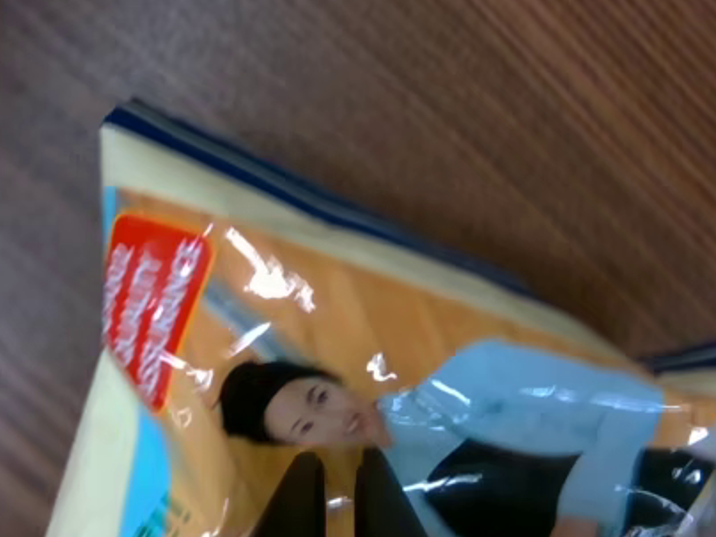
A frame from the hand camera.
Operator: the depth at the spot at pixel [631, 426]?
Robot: 11.5 cm
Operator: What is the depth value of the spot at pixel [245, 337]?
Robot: 11.0 cm
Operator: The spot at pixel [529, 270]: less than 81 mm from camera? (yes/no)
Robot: No
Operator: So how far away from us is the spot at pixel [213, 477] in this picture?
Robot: 11.1 cm
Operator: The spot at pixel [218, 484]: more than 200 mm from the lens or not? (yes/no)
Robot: No
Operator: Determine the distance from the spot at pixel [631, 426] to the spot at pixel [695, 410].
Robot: 1.5 cm
